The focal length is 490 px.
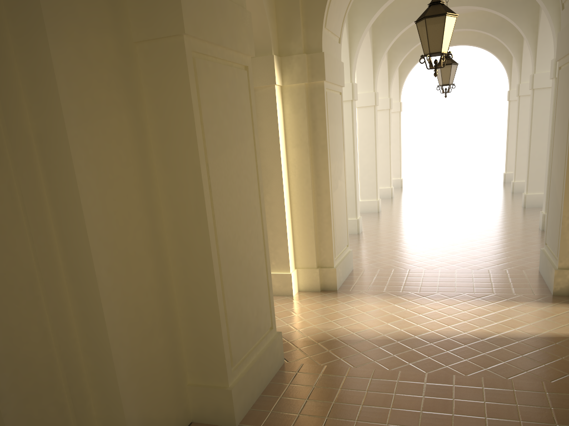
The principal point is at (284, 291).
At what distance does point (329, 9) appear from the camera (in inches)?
305

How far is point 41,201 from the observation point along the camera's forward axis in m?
3.53

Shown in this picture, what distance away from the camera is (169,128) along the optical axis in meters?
4.16

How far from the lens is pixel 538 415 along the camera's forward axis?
4.64 metres

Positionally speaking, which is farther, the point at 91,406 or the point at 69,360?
the point at 91,406

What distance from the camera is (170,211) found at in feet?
14.5

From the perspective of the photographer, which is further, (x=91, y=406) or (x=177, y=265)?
(x=177, y=265)

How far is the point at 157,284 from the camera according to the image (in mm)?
4395

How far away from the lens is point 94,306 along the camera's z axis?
3.74 meters

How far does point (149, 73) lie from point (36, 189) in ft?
4.61

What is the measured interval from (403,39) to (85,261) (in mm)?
18857

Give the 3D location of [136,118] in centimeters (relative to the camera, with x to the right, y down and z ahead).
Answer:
(-123, -143, 406)

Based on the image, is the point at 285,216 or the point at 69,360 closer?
the point at 69,360

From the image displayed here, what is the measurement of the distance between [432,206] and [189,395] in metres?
14.6

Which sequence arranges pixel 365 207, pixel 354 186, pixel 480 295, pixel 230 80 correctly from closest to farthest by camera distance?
pixel 230 80, pixel 480 295, pixel 354 186, pixel 365 207

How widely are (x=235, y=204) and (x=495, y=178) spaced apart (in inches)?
903

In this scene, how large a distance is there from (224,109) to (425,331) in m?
4.04

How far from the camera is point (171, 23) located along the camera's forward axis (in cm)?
385

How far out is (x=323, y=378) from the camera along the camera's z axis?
5.70 metres

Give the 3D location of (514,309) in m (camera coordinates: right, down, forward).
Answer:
(3.45, 0.29, 7.28)

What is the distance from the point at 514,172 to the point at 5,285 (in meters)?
19.6

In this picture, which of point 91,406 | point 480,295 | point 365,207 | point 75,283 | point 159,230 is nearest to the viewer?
point 75,283

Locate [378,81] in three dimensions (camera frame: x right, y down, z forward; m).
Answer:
(3.76, -8.34, 19.41)
